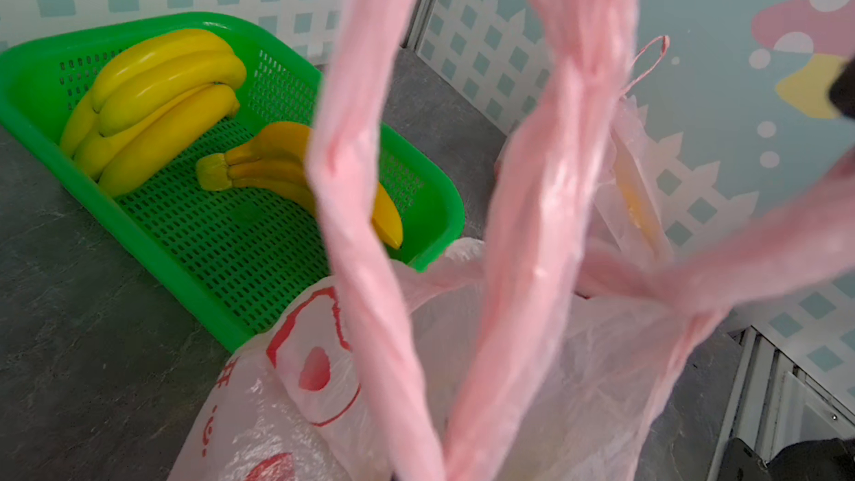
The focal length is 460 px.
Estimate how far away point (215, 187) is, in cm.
46.9
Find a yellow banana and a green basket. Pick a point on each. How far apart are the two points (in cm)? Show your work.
Yellow banana: at (165, 81), depth ≈ 41.5 cm
Green basket: at (233, 250), depth ≈ 44.4 cm
Difference in the image plane ≈ 15.3 cm
Depth difference = 44.4 - 41.5 = 2.9 cm
Total distance = √(difference in the image plane² + depth difference²) = √(15.3² + 2.9²) = 15.6 cm
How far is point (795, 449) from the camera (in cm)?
38.9
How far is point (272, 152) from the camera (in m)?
0.454
